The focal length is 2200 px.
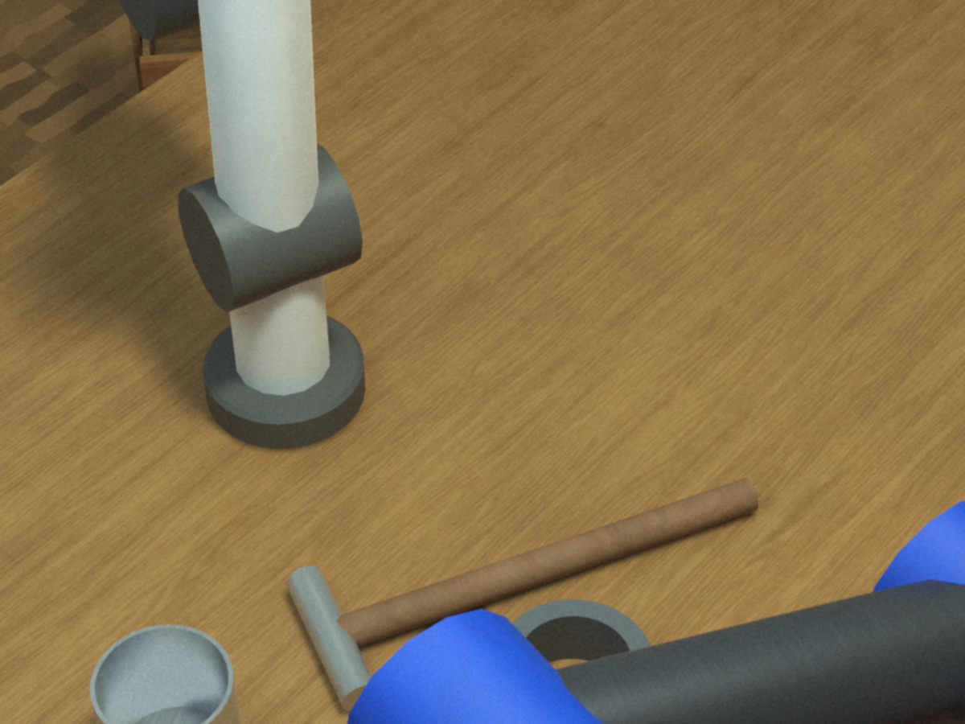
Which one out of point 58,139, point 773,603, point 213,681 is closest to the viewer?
point 213,681

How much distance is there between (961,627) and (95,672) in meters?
0.647

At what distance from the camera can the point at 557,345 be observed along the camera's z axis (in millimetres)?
1709

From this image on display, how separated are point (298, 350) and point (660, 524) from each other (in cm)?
29.0

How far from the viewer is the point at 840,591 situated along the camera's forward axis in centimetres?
154.1

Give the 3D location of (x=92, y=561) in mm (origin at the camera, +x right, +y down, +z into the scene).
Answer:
(-276, 142, 1562)

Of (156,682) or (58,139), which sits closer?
(156,682)

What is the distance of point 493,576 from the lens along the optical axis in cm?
152.0

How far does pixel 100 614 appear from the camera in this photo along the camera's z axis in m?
1.530

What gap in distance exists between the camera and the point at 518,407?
5.458ft

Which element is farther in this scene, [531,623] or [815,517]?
[815,517]

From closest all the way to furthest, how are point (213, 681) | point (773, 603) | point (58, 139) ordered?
point (213, 681)
point (773, 603)
point (58, 139)

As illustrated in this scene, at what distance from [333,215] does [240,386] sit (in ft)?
0.589

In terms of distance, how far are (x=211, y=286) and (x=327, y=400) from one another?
130 millimetres

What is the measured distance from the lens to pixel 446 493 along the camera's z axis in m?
1.605

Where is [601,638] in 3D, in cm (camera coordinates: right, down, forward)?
(8.0, 18.5, 147.6)

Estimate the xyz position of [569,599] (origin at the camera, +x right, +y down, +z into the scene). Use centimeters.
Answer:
(5.9, 15.9, 147.7)

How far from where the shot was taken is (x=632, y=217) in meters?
1.810

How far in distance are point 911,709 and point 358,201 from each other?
99.8 cm

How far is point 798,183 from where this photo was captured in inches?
72.39

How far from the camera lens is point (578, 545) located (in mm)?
1538

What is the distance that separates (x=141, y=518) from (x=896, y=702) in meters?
0.804

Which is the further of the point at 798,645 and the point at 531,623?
the point at 531,623
